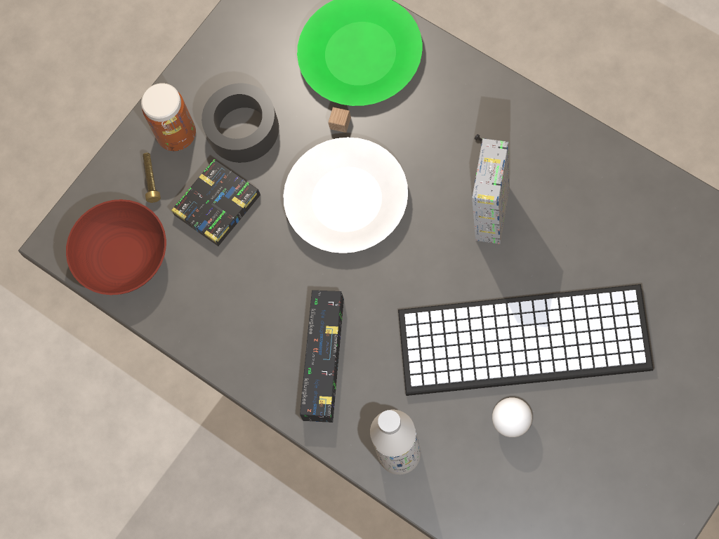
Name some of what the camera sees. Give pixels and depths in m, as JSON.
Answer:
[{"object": "box", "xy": [321, 356], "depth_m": 2.336}]

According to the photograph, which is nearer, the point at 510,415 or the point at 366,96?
the point at 510,415

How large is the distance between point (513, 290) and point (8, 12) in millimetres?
1712

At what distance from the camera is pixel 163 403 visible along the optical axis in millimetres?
3263

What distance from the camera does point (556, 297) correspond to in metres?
2.356

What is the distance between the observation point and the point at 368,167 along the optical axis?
2464 mm

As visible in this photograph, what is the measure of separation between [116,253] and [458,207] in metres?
0.527

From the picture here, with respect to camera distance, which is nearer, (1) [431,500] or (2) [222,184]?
(1) [431,500]

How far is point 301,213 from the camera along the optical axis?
96.19 inches

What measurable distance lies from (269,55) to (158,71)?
3.348ft

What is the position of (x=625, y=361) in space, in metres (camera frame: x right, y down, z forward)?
(0.383, 0.133, 2.309)

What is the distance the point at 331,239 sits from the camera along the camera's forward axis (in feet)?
7.951

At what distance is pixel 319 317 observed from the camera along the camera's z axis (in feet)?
7.733

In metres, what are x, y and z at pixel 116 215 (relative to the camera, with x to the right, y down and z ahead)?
(-0.372, -0.083, 2.462)

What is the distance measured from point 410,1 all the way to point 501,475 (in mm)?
1522

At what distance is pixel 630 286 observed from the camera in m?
2.350

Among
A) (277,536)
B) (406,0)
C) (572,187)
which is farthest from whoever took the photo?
(406,0)

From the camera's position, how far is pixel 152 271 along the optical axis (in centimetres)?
242.6
